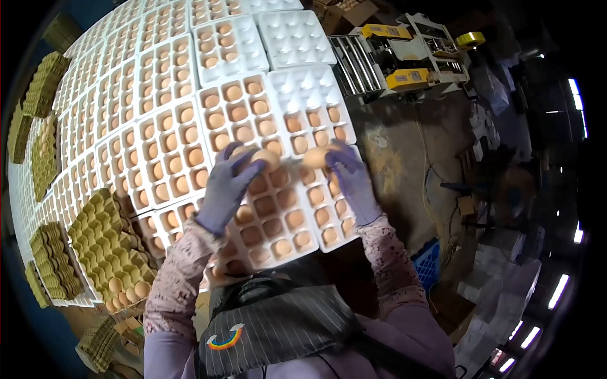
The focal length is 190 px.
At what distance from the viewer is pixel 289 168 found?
47.7cm

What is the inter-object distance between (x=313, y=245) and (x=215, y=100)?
17.70 inches

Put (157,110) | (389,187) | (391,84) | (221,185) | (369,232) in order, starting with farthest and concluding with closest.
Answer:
(389,187)
(391,84)
(157,110)
(369,232)
(221,185)

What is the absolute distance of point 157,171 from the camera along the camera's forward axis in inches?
16.25

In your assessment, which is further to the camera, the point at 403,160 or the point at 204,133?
the point at 403,160

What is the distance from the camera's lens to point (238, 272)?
439 mm

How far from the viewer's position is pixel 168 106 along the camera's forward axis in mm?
386

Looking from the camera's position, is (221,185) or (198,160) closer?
(221,185)

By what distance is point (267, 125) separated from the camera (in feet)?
1.51

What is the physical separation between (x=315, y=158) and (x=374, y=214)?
0.14 metres

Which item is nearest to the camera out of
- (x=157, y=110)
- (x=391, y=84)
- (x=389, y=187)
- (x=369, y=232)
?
(x=369, y=232)

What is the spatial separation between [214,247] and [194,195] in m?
0.19

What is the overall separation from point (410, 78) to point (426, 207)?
136.2 cm

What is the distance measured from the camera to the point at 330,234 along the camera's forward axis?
1.698 ft

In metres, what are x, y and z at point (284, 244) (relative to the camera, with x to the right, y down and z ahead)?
(-0.028, 0.150, 0.483)

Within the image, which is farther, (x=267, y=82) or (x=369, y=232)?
(x=267, y=82)

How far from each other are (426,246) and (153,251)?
2.23 meters

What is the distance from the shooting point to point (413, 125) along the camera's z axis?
158.8 centimetres

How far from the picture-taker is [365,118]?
1.41m

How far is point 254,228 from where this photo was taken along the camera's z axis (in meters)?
0.46

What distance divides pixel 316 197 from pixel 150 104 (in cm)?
53.2

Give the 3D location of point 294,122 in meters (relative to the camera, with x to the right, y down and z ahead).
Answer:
(-0.002, -0.162, 0.473)

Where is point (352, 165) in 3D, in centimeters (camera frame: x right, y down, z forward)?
(10.1, -3.7, 33.4)
